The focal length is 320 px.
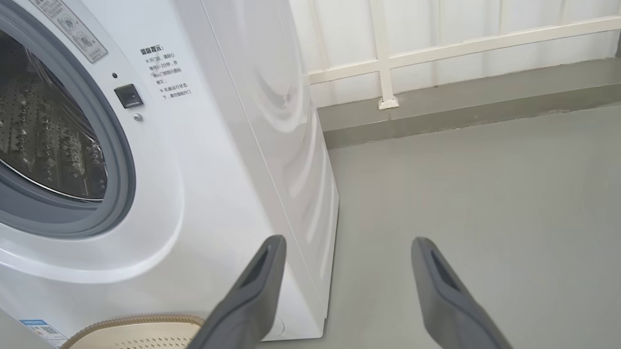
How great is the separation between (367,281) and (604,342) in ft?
1.246

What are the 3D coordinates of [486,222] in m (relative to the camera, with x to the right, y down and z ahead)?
(0.383, 0.105, 0.664)

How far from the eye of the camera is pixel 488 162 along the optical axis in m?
0.851

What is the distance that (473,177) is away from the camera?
0.813 meters

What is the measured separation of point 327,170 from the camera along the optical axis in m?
0.776

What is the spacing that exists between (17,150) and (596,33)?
1.582 m

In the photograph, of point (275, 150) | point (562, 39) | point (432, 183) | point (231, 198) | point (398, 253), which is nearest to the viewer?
point (231, 198)

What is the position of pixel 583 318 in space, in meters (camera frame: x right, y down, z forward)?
(0.423, 0.222, 0.441)

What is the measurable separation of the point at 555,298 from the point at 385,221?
1.211 ft

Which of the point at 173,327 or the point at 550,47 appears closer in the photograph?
the point at 173,327

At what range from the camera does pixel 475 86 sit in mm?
1132

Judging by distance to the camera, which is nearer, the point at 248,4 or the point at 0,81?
the point at 248,4

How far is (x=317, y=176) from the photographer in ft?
2.160

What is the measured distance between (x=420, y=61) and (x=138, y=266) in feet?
3.348

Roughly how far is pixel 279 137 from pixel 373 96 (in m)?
0.844

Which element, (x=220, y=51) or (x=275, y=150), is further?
(x=275, y=150)

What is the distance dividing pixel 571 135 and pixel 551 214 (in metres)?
0.376

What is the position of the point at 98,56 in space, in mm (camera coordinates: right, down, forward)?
(-201, -112, 325)

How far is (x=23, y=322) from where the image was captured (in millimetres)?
613

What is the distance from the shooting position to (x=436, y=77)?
120.9 cm

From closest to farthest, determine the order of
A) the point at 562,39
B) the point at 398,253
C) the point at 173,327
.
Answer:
the point at 173,327
the point at 398,253
the point at 562,39

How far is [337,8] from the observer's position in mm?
1078

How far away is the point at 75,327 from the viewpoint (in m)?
0.590
